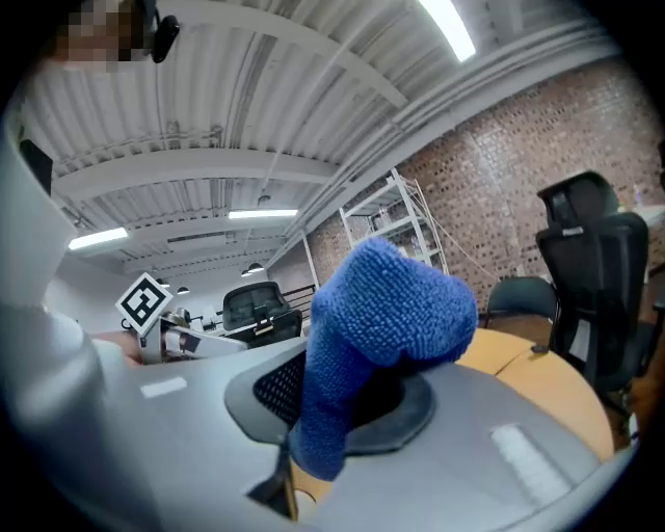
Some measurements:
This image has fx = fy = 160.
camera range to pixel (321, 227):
11.9 ft
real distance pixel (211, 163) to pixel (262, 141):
2.2 ft
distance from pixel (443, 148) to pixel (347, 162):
4.2 ft
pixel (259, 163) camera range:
5.5 ft
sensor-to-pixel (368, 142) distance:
5.5 ft
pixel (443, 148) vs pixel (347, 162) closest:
pixel (443, 148)
